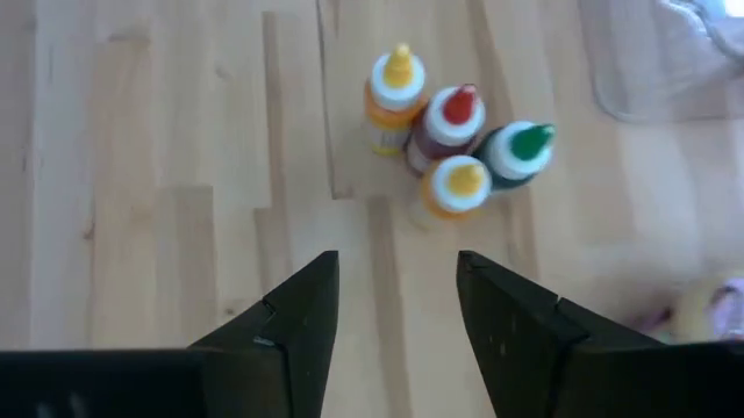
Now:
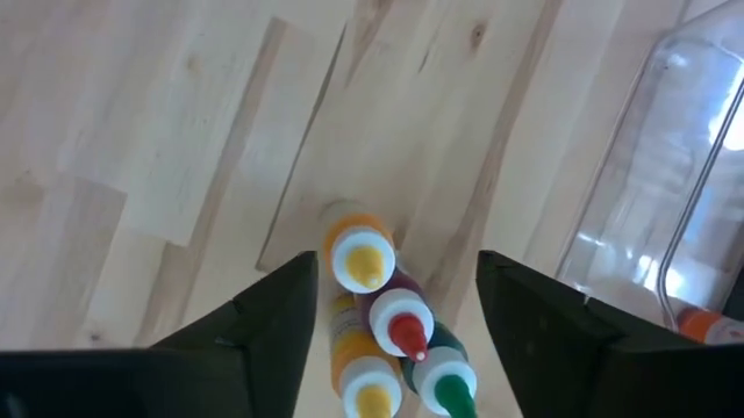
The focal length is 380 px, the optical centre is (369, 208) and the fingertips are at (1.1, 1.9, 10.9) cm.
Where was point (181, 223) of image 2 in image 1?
[260, 189]
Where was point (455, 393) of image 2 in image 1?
[532, 138]
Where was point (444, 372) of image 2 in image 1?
[516, 128]
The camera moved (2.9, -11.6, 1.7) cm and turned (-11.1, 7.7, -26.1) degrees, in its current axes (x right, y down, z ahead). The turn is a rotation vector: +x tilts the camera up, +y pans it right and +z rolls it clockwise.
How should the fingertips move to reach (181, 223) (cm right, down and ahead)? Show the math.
Same point in image 1: (260, 189)
Lens distortion: small
Corrected for the turn = (260, 189) rotated by (11.1, -7.7, 26.1) degrees = (237, 50)
Parallax in y = 50 - 223 = -173 px
Pixels from centre = 50 - 208 = -158 px
Depth = (focal length · move down - pixels from centre · move ahead) / parallax = (380 · (-11.6) - (-158) · 1.7) / (-173) = (-4408 - (-268.6)) / (-173) = -4139.4 / (-173) = 23.9 cm
Right of the camera = (x - centre x) · depth / focal length = (181 - 369) · 23.9 / 380 = -11.8 cm
Down from the camera = (y - centre y) · depth / focal length = (223 - 208) · 23.9 / 380 = 0.9 cm
Offset = (right, down, depth) - fingertips = (-11.8, 0.9, 23.9) - (1.1, 1.9, 10.9) = (-12.9, -1.0, 13.0) cm
Between the fingers? no
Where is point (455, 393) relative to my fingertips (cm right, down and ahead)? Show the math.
Same point in image 1: (532, 138)
Lens distortion: small
Corrected for the turn = (532, 138) rotated by (11.1, -7.7, 26.1) degrees = (510, 135)
Parallax in y = 135 - 393 = -258 px
Pixels from centre = 135 - 208 = -73 px
Depth = (focal length · move down - pixels from centre · move ahead) / parallax = (380 · (-11.6) - (-73) · 1.7) / (-258) = (-4408 - (-124.1)) / (-258) = -4283.9 / (-258) = 16.6 cm
Right of the camera = (x - centre x) · depth / focal length = (455 - 369) · 16.6 / 380 = 3.8 cm
Down from the camera = (y - centre y) · depth / focal length = (393 - 208) · 16.6 / 380 = 8.1 cm
Offset = (right, down, depth) - fingertips = (3.8, 8.1, 16.6) - (1.1, 1.9, 10.9) = (2.7, 6.2, 5.7) cm
Between the fingers? no
